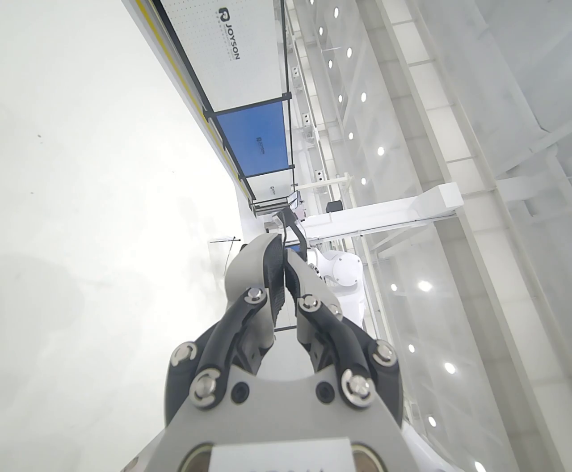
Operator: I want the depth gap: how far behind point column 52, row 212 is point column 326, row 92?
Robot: about 5.98 m
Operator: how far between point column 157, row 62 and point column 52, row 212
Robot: about 0.38 m
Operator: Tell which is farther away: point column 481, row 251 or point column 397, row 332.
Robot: point column 397, row 332
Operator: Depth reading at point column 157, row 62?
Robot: about 0.37 m
